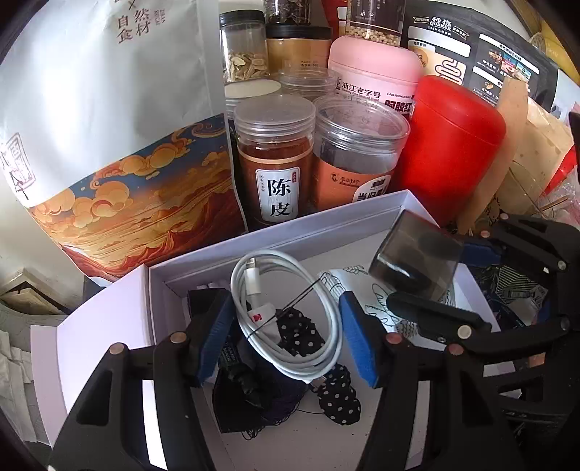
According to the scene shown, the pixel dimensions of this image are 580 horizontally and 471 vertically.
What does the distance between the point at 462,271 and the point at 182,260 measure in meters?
0.213

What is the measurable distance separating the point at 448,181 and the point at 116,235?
10.98 inches

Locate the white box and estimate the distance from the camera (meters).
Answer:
(319, 221), 0.167 meters

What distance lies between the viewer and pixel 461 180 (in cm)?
16.3

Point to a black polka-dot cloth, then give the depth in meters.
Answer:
(339,395), 0.116 meters

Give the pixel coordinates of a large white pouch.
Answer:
(108, 120)

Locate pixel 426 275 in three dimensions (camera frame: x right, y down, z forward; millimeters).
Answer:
(75, 22, 101)

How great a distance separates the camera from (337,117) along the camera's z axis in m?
0.151

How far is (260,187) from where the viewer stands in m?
0.170

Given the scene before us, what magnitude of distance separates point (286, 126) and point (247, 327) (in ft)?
0.408

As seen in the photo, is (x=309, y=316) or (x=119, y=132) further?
(x=309, y=316)

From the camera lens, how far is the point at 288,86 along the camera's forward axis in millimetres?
175

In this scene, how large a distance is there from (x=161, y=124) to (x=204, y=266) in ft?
0.338

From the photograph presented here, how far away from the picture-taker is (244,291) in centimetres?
12.1

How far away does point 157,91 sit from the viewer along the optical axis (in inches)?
2.98

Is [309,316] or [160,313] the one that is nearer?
[160,313]

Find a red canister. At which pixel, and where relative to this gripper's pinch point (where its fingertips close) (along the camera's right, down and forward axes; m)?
[450,159], offset (0.149, -0.102, 0.024)

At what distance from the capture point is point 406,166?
0.200 metres

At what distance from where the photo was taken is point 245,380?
108 mm

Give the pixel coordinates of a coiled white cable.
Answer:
[290,319]

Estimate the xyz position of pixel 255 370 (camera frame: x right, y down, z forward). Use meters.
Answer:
(-0.019, 0.084, 0.117)

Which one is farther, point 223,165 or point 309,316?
point 309,316
